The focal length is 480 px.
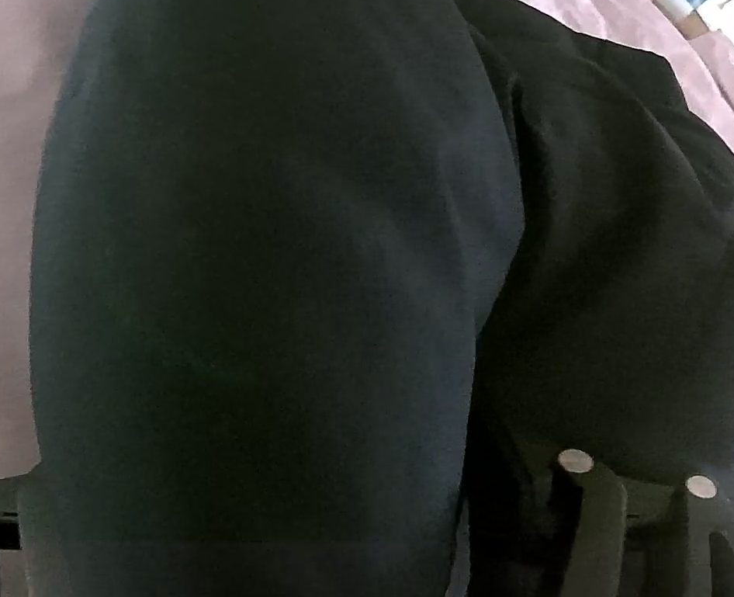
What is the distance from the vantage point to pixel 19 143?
3.99 inches

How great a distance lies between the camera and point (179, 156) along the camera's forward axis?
6.0 cm

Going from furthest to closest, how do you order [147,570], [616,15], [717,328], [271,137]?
[616,15], [717,328], [271,137], [147,570]

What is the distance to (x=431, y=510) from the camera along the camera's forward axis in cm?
6.9

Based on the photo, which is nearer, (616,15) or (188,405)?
(188,405)

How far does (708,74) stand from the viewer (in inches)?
21.02

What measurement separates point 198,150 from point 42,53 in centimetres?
10.9

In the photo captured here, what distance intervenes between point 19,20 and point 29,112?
40 mm

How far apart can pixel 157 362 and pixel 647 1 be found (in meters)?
0.841

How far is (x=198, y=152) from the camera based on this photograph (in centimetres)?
6.1

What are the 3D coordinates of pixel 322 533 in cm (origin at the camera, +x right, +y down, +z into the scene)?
(-0.5, 3.1, 5.6)

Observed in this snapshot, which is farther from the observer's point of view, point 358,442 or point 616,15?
point 616,15

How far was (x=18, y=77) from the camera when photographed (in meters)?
0.103

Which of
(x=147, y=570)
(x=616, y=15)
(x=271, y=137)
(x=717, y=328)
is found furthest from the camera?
(x=616, y=15)

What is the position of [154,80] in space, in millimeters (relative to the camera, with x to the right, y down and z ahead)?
(-33, -34, 63)

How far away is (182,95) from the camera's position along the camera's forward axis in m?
0.063

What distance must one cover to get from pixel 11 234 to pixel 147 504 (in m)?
0.089

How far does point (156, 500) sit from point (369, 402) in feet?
0.101

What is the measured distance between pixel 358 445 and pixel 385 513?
1.2 cm

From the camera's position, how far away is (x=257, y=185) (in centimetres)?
6.3

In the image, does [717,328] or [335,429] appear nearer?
[335,429]

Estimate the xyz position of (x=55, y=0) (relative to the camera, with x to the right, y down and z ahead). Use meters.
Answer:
(-0.108, -0.102, 0.114)

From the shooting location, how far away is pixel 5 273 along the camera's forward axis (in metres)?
0.092
